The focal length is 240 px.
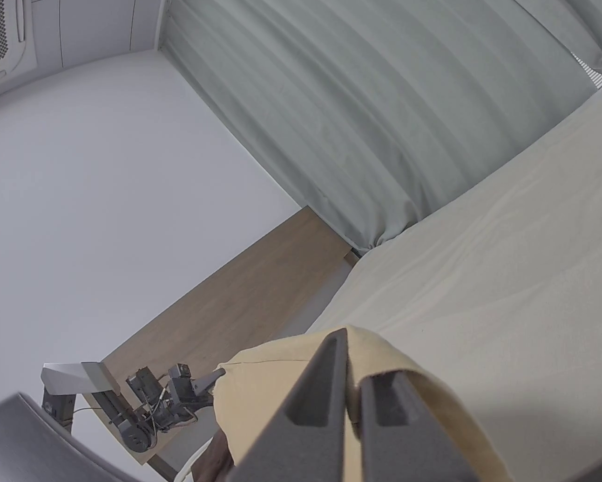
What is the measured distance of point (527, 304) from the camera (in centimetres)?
24.5

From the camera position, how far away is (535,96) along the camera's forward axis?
19.05 inches

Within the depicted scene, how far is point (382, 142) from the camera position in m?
1.019

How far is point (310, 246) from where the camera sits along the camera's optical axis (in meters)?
1.398

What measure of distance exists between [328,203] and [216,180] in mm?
699

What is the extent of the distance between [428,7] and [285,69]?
2.476 feet

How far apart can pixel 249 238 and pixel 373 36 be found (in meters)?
1.172

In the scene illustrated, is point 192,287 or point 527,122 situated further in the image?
point 192,287

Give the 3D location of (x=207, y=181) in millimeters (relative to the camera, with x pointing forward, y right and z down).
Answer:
(1430, -575, -344)

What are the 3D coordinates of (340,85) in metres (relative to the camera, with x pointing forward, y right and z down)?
(0.971, 0.162, -0.720)

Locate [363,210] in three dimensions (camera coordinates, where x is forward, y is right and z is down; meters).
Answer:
(1.289, 0.343, -0.168)

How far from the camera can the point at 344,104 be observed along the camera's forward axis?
1009 mm

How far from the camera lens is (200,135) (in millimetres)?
1534

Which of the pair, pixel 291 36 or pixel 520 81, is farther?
pixel 291 36

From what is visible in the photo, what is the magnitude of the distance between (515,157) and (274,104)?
4.037ft

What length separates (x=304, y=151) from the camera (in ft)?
4.345

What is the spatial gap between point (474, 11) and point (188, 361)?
1.690 m

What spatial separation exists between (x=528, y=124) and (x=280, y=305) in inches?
51.82

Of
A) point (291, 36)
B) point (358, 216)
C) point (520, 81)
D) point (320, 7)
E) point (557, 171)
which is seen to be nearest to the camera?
point (557, 171)

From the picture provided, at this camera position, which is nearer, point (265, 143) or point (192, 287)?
point (192, 287)

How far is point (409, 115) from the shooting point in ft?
2.757

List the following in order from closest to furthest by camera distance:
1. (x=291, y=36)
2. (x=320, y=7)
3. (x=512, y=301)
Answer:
(x=512, y=301), (x=320, y=7), (x=291, y=36)

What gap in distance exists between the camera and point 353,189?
4.128ft
